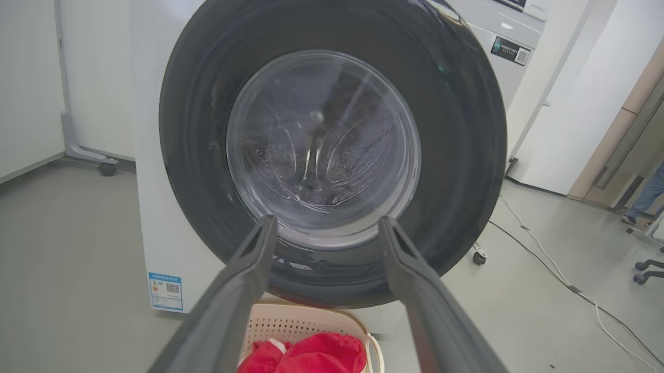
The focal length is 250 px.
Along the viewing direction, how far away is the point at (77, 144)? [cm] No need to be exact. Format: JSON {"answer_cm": 96}
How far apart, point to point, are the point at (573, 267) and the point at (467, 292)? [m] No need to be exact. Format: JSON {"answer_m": 1.00}
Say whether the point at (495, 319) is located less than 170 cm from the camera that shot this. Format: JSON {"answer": true}
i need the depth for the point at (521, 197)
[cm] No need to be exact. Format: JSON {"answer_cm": 263}
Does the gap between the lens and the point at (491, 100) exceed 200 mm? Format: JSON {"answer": true}
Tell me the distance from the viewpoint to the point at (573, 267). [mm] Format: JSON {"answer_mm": 1421}
